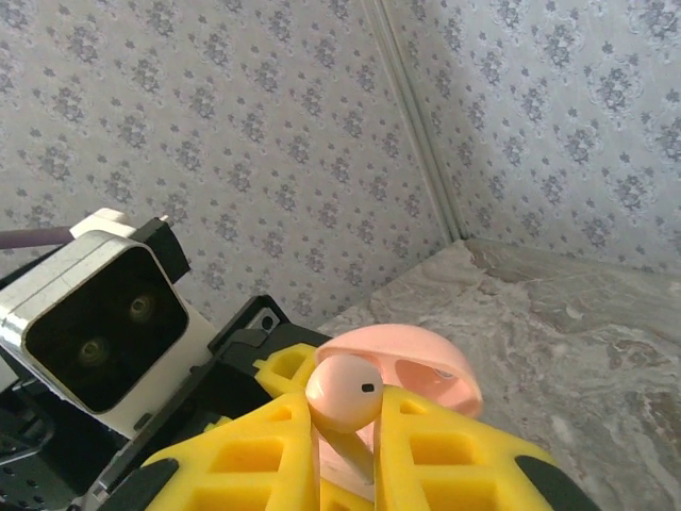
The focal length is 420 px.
am i right that the pink earbud at (342, 393) is further from camera than the spot at (436, 220)
Write 1 for yes and 0 for no.
=> 0
Please report the distance between the lens and the spot at (206, 224). Tell me briefly.
=> Somewhere near 69.6cm.
How far off is the spot at (160, 80) from whoever took this picture? Tell me briefly.
=> 63.2cm from the camera.
